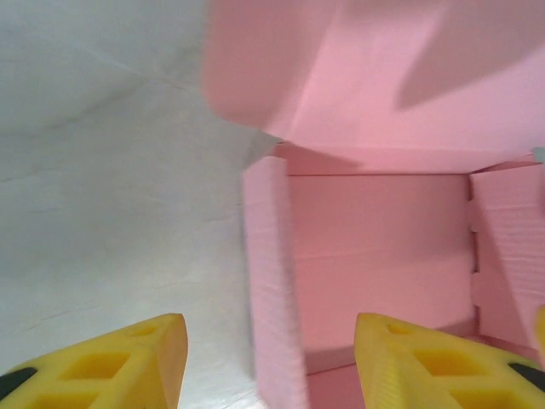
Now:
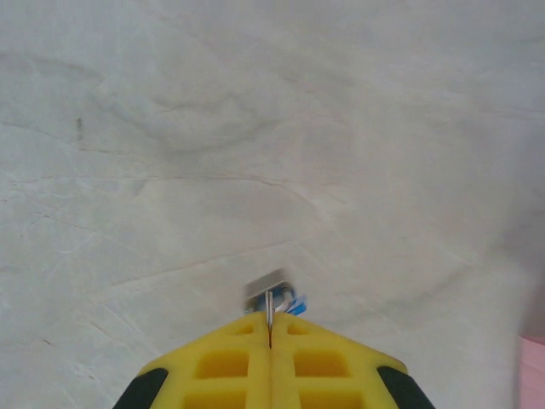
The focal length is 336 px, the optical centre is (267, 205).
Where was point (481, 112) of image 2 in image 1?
out of view
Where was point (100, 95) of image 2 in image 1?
out of view
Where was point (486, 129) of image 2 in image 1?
out of view
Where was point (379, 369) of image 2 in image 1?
on the gripper
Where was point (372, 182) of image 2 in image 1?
out of view
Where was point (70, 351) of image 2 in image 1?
out of view
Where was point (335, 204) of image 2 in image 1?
out of view
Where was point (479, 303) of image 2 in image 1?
[168, 131]
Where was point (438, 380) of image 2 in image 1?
[108, 247]
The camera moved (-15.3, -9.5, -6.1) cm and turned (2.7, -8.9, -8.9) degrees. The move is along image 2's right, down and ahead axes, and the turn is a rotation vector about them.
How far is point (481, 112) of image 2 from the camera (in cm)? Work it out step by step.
Same point in image 1: out of view, so can't triangulate
Depth by eye: about 22.3 cm
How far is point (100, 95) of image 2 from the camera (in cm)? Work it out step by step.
Same point in image 1: out of view, so can't triangulate
Depth by eye: about 17.5 cm
